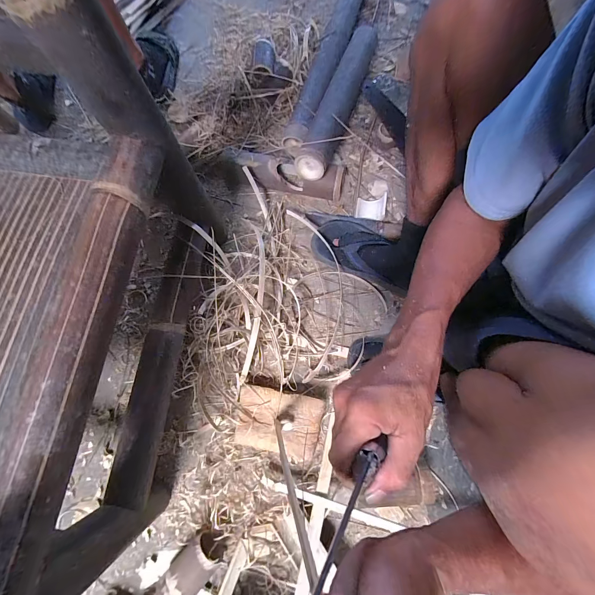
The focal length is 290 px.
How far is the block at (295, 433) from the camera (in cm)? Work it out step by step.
Endpoints: (238, 418), (322, 435)
Physical span: about 17.2 cm
Apparent span = sqrt((322 - 238)^2 + (435 - 418)^2) = 86 px
Distance from the camera = focal length * physical span / apparent span = 290 * 17.2 / 86 = 58.0 cm
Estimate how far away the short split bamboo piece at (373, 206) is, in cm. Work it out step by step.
Endpoints: (356, 206), (386, 206)
Physical span: about 7.4 cm
Apparent span = 386 - 356 = 30 px
Distance from the camera = focal length * physical span / apparent span = 290 * 7.4 / 30 = 71.5 cm
